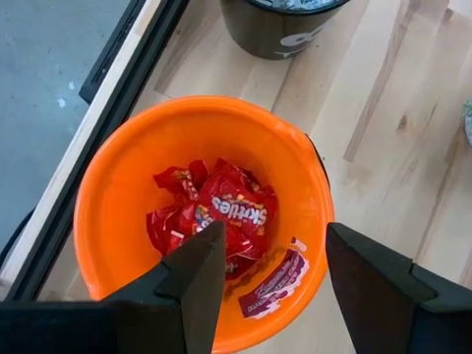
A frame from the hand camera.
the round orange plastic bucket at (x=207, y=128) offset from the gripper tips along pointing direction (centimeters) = 13.7
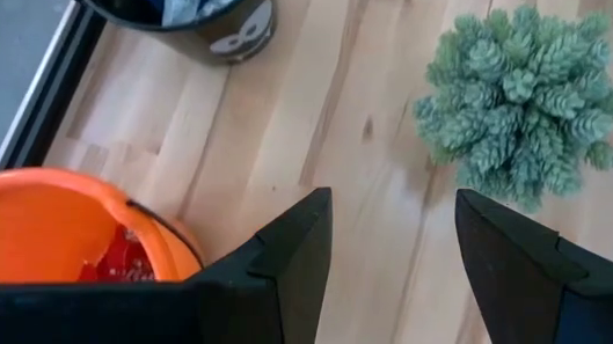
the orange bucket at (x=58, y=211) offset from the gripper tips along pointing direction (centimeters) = 12.1
